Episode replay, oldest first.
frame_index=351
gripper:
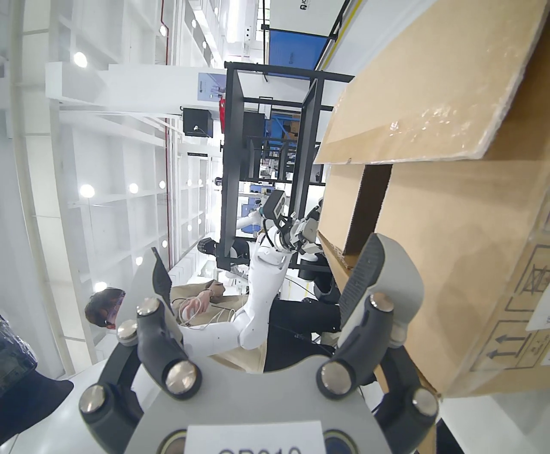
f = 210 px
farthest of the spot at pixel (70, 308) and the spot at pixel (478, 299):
spot at pixel (70, 308)
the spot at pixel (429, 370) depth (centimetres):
11.9
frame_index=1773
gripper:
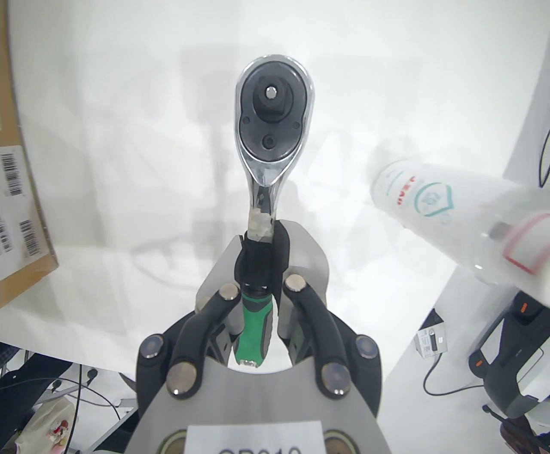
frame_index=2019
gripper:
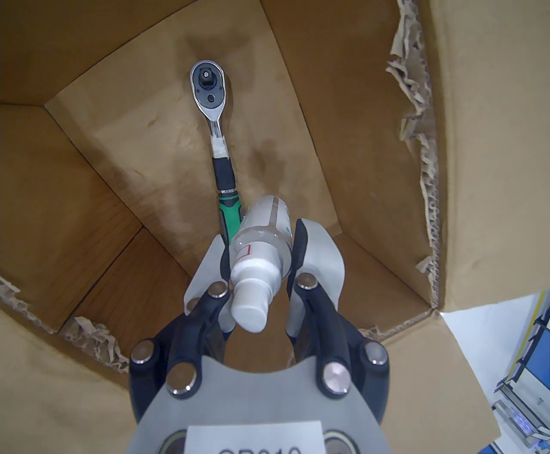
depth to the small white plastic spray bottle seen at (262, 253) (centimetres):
9.7
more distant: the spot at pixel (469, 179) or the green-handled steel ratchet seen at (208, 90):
green-handled steel ratchet seen at (208, 90)
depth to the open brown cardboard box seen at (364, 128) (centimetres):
13.2
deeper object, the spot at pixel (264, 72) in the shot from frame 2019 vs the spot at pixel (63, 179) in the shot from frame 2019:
spot at pixel (264, 72) in the shot from frame 2019
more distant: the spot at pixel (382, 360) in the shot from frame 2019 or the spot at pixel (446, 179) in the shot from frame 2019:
spot at pixel (446, 179) in the shot from frame 2019
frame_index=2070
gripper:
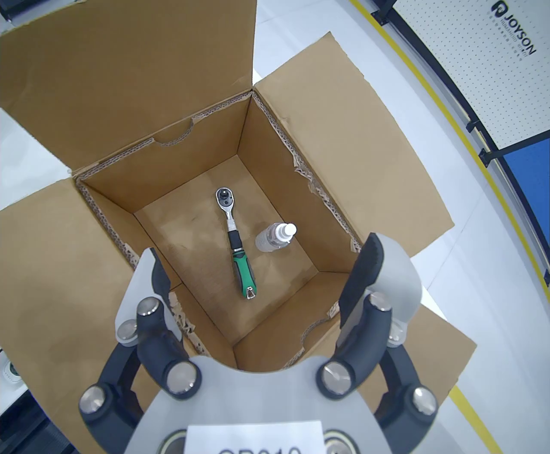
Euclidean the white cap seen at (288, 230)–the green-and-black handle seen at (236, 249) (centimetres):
12.8
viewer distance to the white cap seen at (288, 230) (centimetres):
27.6
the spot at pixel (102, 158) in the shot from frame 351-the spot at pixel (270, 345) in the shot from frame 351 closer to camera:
spot at pixel (270, 345) in the shot from frame 351
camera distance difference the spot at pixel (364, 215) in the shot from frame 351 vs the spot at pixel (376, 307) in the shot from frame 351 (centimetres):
19.3
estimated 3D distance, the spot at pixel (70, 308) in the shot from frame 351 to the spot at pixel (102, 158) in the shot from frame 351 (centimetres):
253.0
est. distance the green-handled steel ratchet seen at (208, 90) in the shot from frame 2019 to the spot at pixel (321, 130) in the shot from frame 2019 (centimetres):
11.0
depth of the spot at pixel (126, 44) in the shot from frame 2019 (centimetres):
16.6
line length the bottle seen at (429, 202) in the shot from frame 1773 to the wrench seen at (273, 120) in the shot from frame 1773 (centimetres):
8.4
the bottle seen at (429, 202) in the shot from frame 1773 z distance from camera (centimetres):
9.7
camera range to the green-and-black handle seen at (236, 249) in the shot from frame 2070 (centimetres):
36.6
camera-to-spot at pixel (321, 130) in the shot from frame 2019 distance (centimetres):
19.6
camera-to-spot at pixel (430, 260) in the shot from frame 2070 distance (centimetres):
139.6
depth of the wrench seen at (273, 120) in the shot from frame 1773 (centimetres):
8.6
